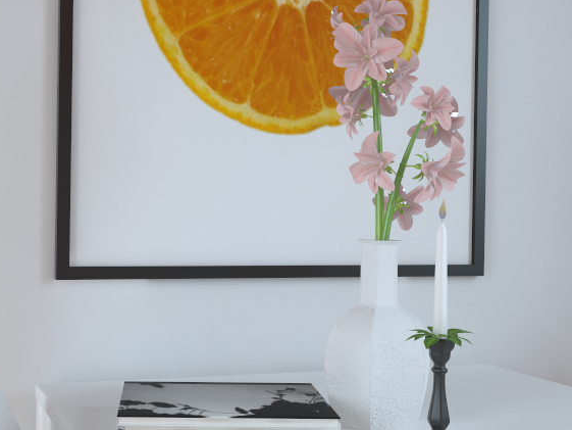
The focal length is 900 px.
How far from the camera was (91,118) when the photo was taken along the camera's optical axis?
1432 millimetres

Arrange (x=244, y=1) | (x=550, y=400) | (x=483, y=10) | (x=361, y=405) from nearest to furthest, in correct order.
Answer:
(x=361, y=405) < (x=550, y=400) < (x=244, y=1) < (x=483, y=10)

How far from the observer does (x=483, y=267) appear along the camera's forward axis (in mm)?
1732

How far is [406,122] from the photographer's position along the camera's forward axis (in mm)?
1669

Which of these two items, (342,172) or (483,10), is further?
(483,10)

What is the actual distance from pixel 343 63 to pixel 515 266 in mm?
737

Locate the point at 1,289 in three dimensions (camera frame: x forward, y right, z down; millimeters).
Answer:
(1387, -448, 118)

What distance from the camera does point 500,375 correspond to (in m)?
1.60

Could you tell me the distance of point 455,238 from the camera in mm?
1715

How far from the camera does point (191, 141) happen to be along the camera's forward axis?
1.50m

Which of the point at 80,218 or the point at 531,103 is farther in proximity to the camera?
the point at 531,103

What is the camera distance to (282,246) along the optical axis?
1.57 meters

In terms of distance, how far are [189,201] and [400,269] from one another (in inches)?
16.4

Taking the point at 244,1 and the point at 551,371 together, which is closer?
the point at 244,1

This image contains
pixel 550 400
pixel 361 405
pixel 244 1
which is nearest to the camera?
pixel 361 405

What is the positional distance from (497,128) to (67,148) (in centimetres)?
82

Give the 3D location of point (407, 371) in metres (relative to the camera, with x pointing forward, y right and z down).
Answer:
(1.16, 0.15, 0.20)

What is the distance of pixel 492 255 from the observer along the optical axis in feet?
5.78

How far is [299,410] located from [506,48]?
3.16ft

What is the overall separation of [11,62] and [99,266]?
0.35m

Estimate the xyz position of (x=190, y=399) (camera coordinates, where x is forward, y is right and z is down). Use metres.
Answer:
(1.12, -0.12, 0.23)

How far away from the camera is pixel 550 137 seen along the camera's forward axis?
71.3 inches

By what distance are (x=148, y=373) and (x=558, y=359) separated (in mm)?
827
